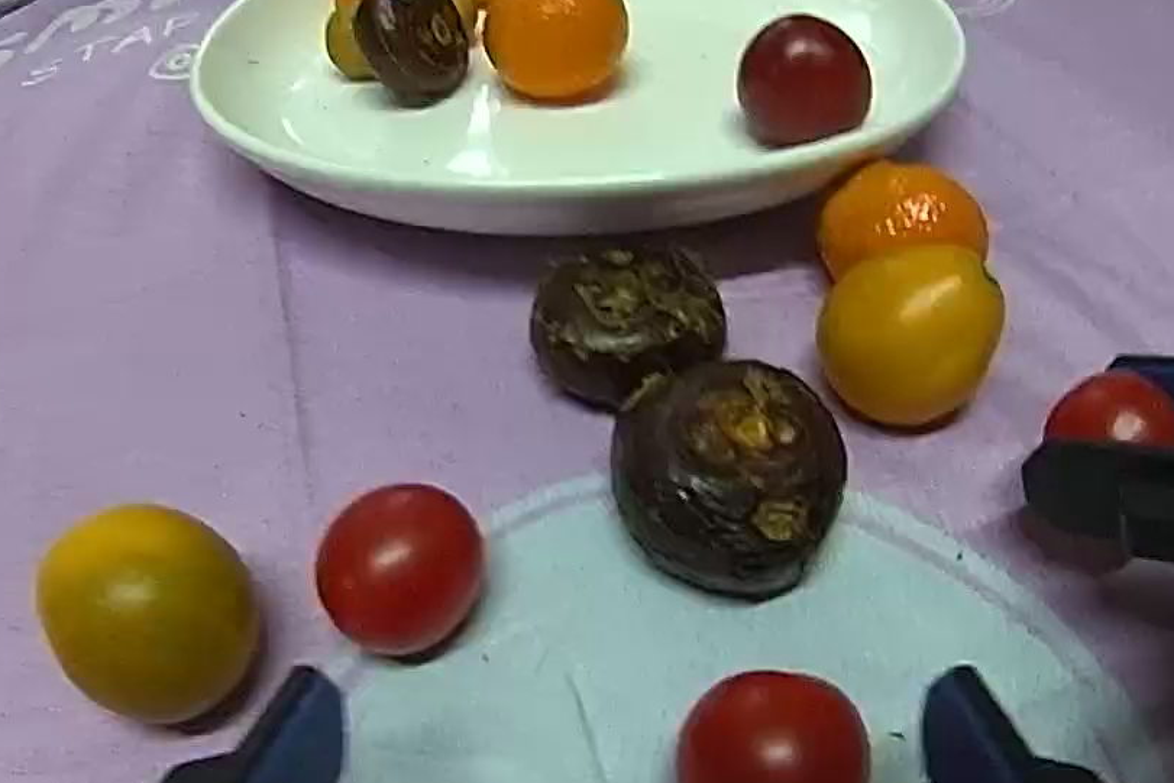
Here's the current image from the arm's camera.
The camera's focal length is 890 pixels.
- Wiping the photo from its right edge toward its left edge, which gets reached sooner, the dark brown fruit at x=730, y=456 or the red tomato at x=400, y=560?
1: the dark brown fruit
2: the red tomato
- 1
- From the camera's view, does putting your hand on the right side of the red tomato at x=400, y=560 and pushing move the red tomato at x=400, y=560 toward the dark brown fruit at x=730, y=456?
1: no
2: yes
- 1
